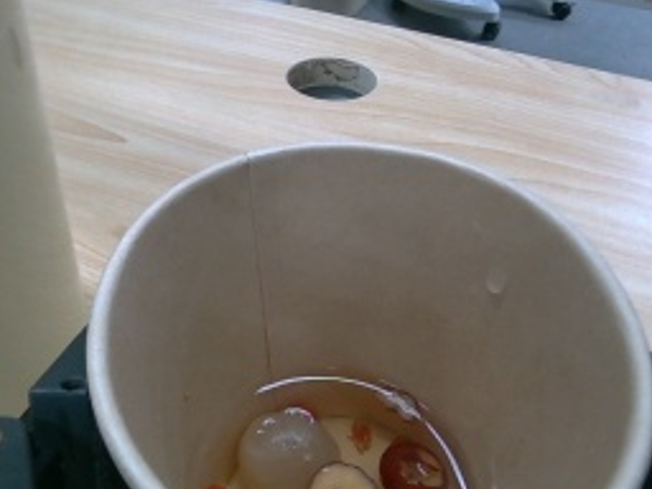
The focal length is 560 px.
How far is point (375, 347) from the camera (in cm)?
12.8
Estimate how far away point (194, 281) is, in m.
0.093
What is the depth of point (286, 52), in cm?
32.5
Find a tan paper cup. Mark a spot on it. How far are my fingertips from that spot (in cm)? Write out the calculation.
Where the fingertips would meet: at (335, 322), depth ≈ 11.2 cm
Tan paper cup: at (332, 258), depth ≈ 10.9 cm
Ahead = object depth − fingertip depth = 10.9 − 11.2 = -0.3 cm
Right of the fingertips ≈ -0.1 cm
Down from the fingertips ≈ -1.3 cm
Total distance = √(ahead² + right² + down²) = √((-0.3)² + (-0.1)² + (-1.3)²) = 1.3 cm
